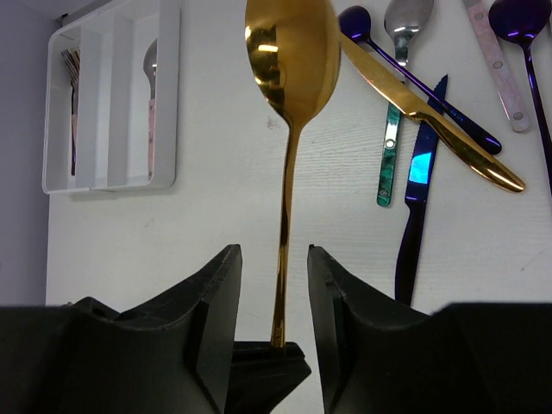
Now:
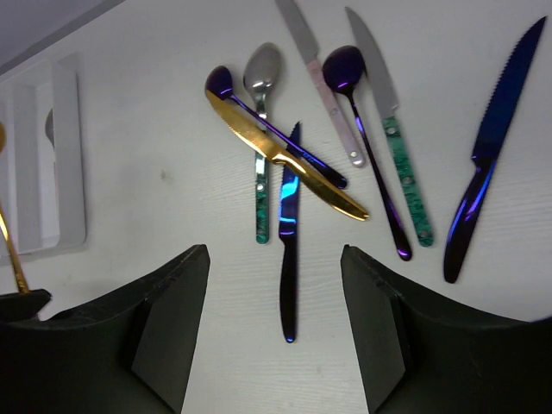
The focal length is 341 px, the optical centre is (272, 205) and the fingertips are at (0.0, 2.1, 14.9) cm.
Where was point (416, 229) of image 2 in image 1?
out of view
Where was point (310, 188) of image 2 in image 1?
[453, 150]
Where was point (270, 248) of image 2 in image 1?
[391, 212]
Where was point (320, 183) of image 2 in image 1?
[466, 146]
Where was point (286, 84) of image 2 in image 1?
[436, 31]
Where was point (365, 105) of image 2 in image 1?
[541, 61]
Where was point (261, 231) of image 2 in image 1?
[384, 193]
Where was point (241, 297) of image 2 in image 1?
[348, 262]
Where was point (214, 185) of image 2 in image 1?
[330, 138]
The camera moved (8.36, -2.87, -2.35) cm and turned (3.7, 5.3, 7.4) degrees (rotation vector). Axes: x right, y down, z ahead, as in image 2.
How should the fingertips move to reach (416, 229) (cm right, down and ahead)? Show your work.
In image 1: out of view, so can't triangulate
Depth by eye: about 28.1 cm
Right of the camera = (x - centre x) * depth / focal length = (416 - 272) * 28.1 / 341 = 11.9 cm
Down from the camera = (y - centre y) * depth / focal length = (229 - 205) * 28.1 / 341 = 2.0 cm
From the fingertips = (right, down, depth) - fingertips = (11.9, 2.0, 28.1) - (0.0, 2.1, 14.9) = (11.9, -0.1, 13.2) cm
Between the fingers? no
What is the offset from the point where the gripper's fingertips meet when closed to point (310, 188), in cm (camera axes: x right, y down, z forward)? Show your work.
In image 1: (453, 150)
Lens distortion: small
Without the rotation = (453, 150) rotated by (-3.7, -5.3, -7.4) degrees = (406, 155)
Parallax in x = 406 - 310 = 96 px
Pixels from centre = 406 - 272 = 134 px
Depth = (focal length * move right - pixels from centre * move ahead) / parallax = (341 * 8.36 - 134 * (-2.35)) / 96 = (2850.76 - (-314.9)) / 96 = 3165.66 / 96 = 33.0 cm
Right of the camera = (x - centre x) * depth / focal length = (310 - 272) * 33.0 / 341 = 3.7 cm
Down from the camera = (y - centre y) * depth / focal length = (188 - 205) * 33.0 / 341 = -1.6 cm
From the fingertips = (right, down, depth) - fingertips = (3.7, -1.6, 33.0) - (0.0, 2.1, 14.9) = (3.7, -3.7, 18.1) cm
Between the fingers? no
